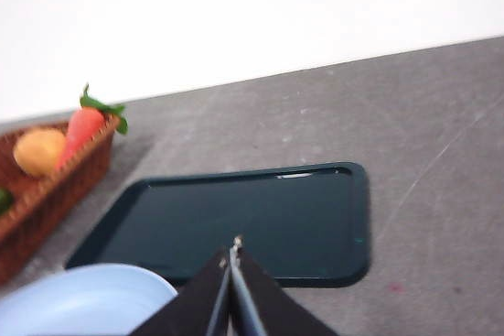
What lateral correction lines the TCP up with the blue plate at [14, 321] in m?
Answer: 0.171 metres left
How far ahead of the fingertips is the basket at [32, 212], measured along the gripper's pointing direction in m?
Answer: Approx. 0.250 metres
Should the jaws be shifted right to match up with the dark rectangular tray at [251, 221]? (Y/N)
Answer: Y
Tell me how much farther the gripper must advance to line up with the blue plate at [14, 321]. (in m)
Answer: Approx. 0.159 metres
